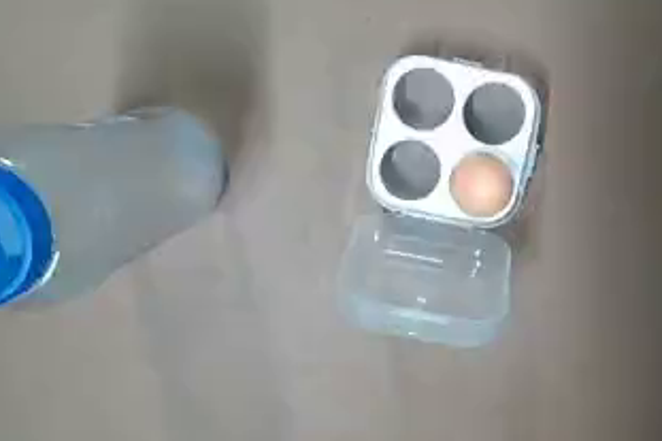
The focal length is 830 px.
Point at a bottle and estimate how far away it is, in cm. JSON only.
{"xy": [30, 214], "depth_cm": 35.7}
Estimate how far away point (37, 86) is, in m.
0.572
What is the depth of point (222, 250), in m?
0.601
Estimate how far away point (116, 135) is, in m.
0.454
